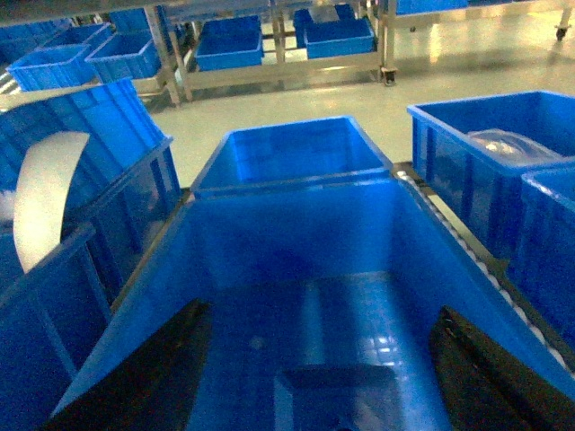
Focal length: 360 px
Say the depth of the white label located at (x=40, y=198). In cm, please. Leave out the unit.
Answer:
47.2
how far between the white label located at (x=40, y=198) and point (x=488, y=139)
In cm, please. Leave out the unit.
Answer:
77.1
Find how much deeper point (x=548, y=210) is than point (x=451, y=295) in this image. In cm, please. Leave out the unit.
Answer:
8.4
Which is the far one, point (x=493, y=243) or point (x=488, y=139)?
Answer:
point (x=488, y=139)
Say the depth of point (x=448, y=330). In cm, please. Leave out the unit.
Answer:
9.3
